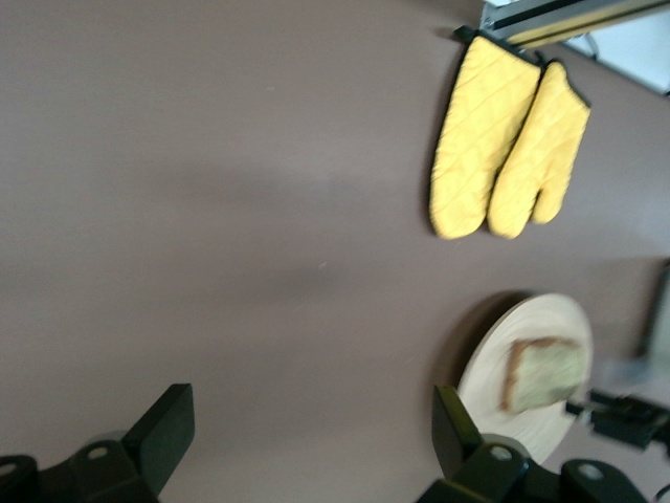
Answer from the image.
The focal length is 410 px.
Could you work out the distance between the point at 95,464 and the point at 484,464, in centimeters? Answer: About 9.7 centimeters, straight-line.
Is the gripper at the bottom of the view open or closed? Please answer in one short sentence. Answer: The gripper is open.
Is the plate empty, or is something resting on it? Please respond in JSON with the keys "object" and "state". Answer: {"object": "plate", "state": "something resting on it"}
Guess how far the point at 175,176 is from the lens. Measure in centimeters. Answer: Roughly 34.4 centimeters from the viewpoint.
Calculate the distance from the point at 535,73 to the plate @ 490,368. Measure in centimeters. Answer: It's about 40.5 centimeters.
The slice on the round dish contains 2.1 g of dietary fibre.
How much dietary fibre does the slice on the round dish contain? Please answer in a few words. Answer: 2.1 g of dietary fibre
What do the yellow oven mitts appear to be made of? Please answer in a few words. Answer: Quilted fabric
